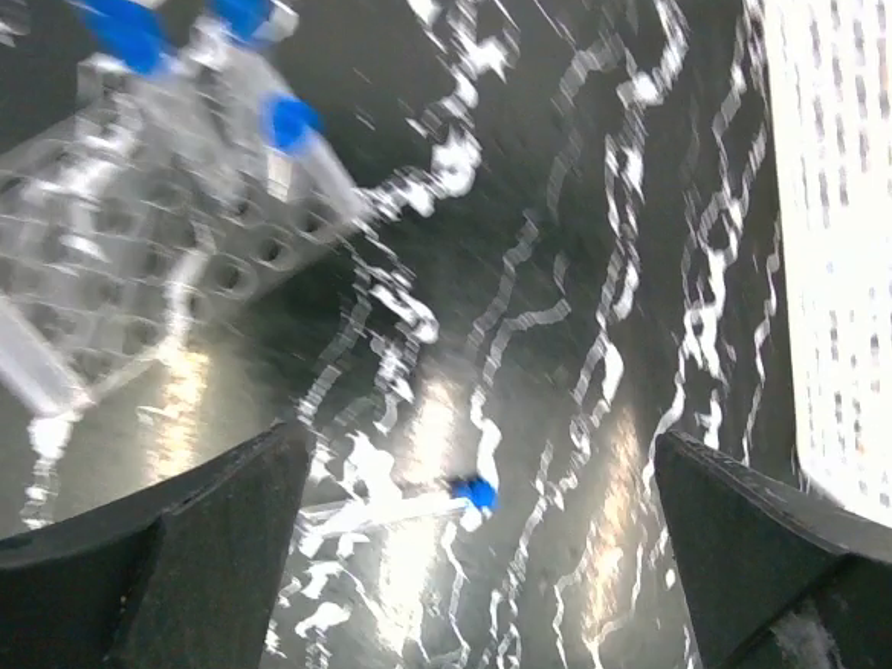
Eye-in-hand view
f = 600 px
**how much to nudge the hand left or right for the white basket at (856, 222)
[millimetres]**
Right 169 mm

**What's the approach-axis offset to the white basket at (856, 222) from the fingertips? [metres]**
0.15 m

